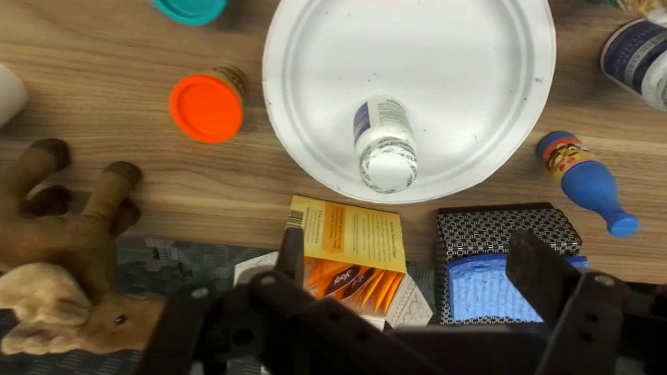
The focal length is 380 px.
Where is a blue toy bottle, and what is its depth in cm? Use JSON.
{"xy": [589, 179], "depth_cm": 27.7}
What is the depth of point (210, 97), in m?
0.274
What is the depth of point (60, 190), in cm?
39.2
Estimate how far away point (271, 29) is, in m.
0.279
